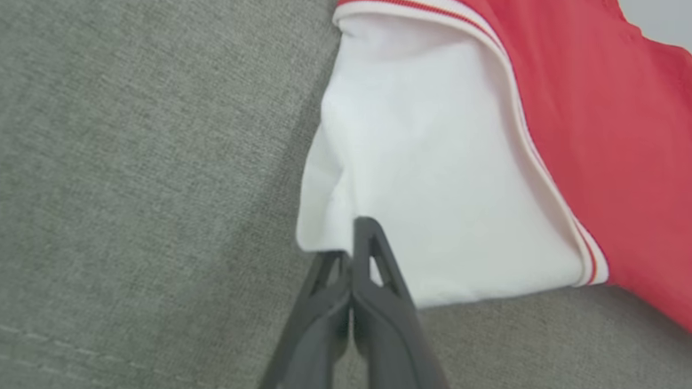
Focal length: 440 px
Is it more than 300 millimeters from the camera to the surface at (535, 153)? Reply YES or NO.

NO

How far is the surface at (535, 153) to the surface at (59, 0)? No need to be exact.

They're about 17 centimeters apart.

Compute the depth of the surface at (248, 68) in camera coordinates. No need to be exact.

Depth: 13 centimeters.

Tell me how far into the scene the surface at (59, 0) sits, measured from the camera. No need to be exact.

I'd estimate 11 centimeters.

